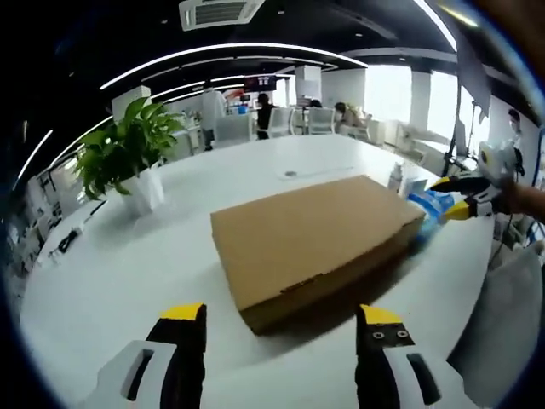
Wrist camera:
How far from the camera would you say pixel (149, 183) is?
About 40 cm
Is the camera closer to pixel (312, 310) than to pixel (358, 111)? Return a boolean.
True
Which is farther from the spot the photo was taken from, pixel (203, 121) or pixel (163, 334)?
Pixel (203, 121)
